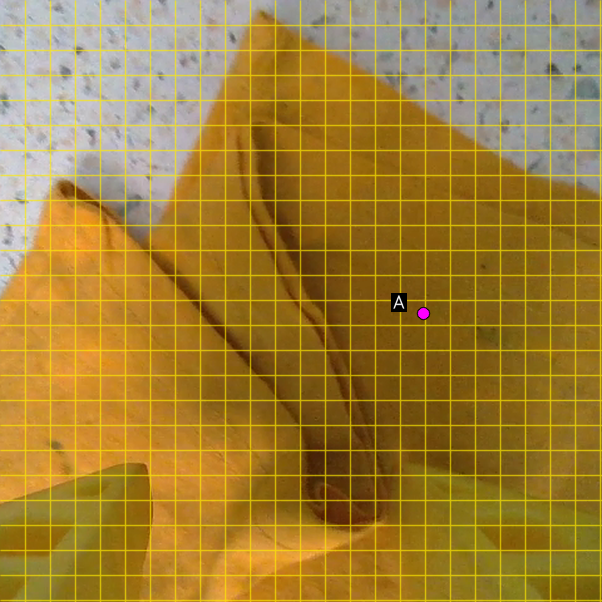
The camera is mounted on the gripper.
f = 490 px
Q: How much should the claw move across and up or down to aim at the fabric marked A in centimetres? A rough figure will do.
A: Right 3 centimeters and up 3 centimeters.
